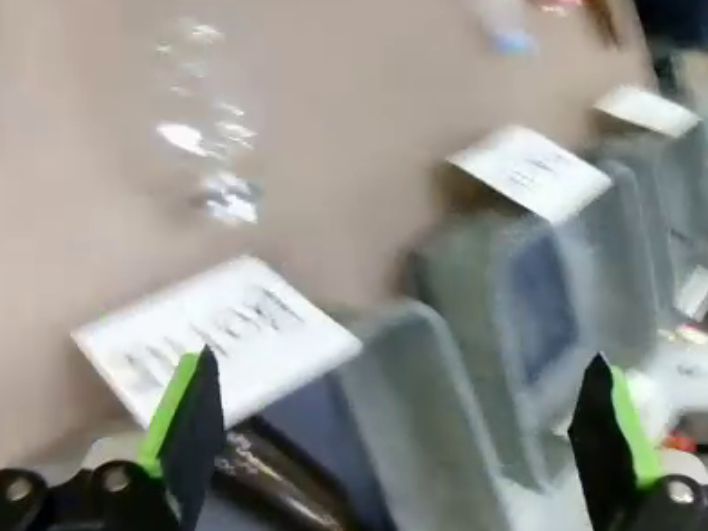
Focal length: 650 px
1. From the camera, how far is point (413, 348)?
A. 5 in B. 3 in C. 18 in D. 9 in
C. 18 in
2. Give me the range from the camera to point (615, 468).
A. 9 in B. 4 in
B. 4 in
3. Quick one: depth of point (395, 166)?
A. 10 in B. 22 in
B. 22 in
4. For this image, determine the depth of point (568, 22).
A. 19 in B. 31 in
B. 31 in
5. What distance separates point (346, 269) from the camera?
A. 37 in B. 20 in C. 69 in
B. 20 in
